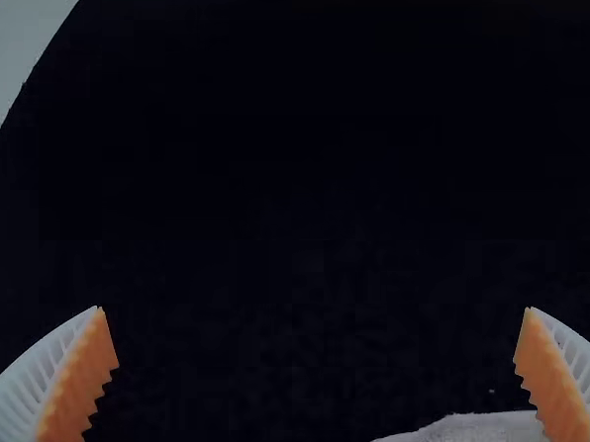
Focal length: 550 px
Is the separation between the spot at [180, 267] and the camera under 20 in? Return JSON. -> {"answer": true}
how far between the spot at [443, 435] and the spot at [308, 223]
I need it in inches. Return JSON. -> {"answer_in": 5.0}
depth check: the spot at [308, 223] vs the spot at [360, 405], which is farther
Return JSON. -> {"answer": "spot at [308, 223]"}
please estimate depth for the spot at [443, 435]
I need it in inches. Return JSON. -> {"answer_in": 7.2}
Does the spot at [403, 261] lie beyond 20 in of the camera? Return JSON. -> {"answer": false}
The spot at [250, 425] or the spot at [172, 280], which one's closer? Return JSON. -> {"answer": "spot at [250, 425]"}
